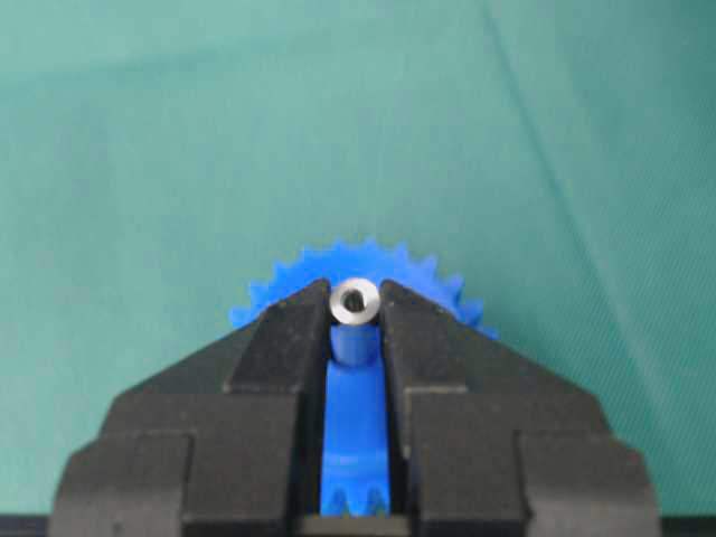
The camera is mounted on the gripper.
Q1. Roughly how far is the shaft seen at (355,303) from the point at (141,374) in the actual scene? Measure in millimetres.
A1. The distance is about 118 mm.

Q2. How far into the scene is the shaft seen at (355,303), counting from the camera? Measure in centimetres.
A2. 14.4 cm, roughly.

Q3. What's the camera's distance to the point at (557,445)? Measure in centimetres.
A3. Estimated at 8.3 cm.

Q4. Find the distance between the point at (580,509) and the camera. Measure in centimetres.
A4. Depth: 7.9 cm.

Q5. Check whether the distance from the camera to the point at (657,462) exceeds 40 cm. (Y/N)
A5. N

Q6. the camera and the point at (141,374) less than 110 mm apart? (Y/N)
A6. N

